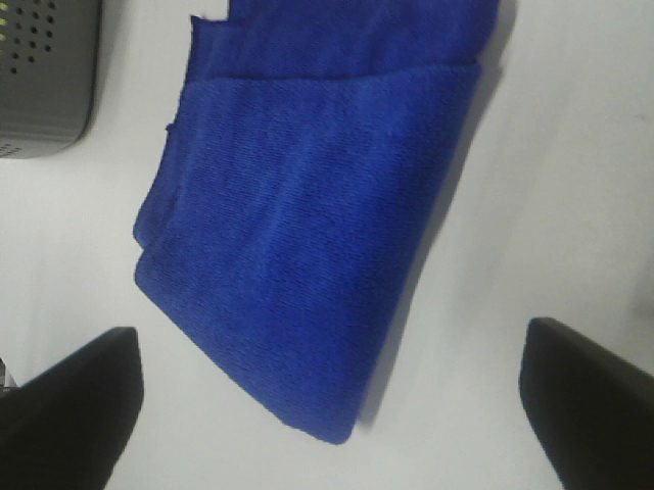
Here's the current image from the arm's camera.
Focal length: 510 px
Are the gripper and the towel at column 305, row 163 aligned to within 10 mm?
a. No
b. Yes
a. No
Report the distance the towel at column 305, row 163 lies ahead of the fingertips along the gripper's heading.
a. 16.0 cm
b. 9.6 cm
b. 9.6 cm
